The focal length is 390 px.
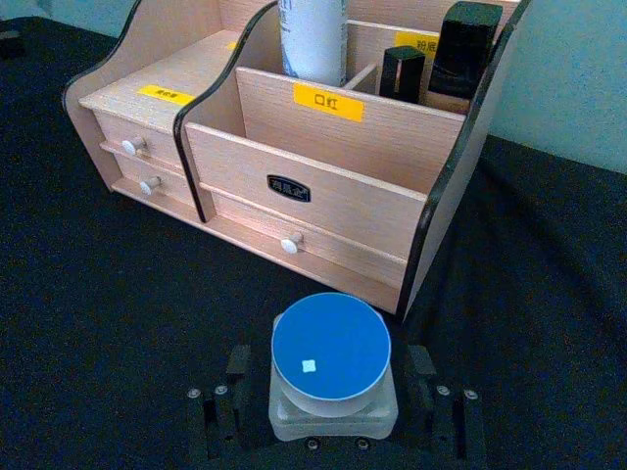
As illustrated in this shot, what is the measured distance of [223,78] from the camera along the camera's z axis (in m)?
0.26

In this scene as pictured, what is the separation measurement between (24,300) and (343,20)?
0.28 meters

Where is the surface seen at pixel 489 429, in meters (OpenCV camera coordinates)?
(0.092, 0.100, 0.197)

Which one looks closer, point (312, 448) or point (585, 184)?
point (312, 448)

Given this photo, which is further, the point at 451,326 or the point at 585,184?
the point at 585,184

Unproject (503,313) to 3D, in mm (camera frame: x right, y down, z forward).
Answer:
(121, 50, 241)

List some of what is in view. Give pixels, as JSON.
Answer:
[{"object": "watermelon frost", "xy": [329, 346]}]

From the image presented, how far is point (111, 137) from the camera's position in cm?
31.0

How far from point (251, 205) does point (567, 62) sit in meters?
0.29

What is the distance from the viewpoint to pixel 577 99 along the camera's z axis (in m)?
0.34

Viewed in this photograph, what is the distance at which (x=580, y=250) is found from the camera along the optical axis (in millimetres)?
270

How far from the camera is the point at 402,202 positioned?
19.4cm

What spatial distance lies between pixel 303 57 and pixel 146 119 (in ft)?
0.38

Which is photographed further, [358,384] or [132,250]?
[132,250]

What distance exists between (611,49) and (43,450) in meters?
0.47

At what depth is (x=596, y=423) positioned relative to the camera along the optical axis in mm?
196

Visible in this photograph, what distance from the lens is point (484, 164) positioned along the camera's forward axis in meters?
0.34

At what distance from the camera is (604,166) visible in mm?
357
